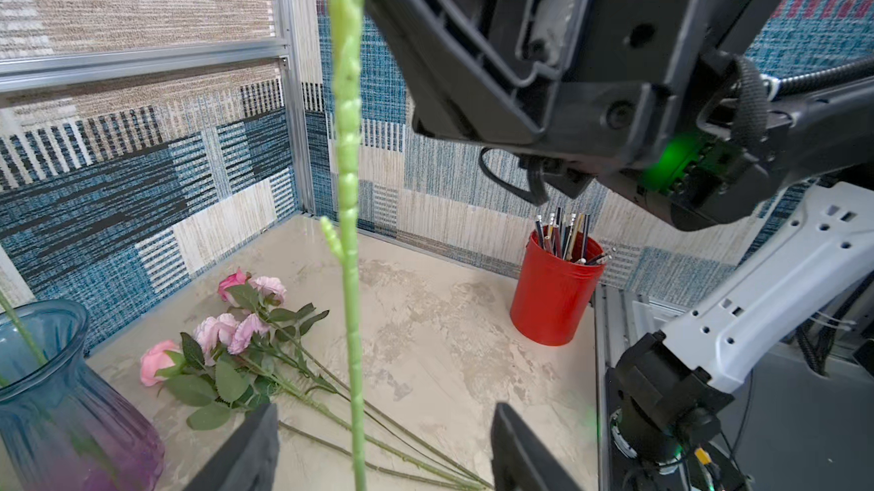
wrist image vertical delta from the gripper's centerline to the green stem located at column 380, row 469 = 13 inches down
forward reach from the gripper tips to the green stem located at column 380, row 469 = 7 inches
